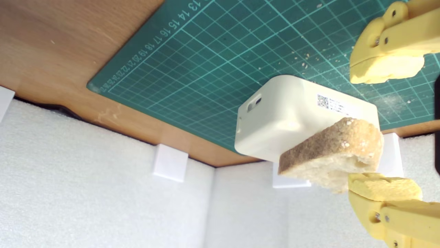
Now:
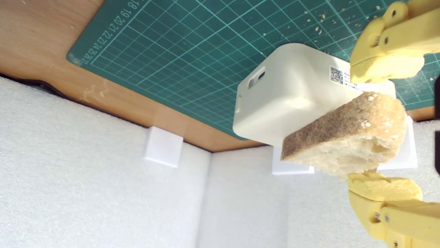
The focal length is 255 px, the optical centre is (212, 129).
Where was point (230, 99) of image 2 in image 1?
[231, 120]
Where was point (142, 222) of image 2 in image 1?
[151, 235]
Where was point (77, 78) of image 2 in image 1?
[94, 103]
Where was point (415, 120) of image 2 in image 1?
[401, 137]
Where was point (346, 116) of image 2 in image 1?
[329, 137]
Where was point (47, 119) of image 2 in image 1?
[65, 139]
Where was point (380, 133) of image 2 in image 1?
[358, 151]
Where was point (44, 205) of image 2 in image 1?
[62, 219]
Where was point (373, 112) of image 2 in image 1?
[351, 134]
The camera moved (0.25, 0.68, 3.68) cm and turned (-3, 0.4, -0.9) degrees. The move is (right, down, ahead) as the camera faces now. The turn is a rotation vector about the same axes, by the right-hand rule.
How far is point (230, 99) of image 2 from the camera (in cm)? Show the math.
Match in image 1: (231, 120)
Lens distortion: small
Without the rotation = (231, 120) rotated by (3, -0.4, 0.9) degrees = (230, 107)
Shift in y = 107 − 99 = 8 px, too small to triangulate
Depth by eye ≈ 34.3 cm
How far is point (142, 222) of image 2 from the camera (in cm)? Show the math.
Match in image 1: (151, 235)
Lens distortion: small
Without the rotation = (151, 235) rotated by (3, -0.4, 0.9) degrees = (149, 219)
Shift in x = 149 − 142 = 7 px, too small to triangulate
Depth by eye ≈ 45.2 cm
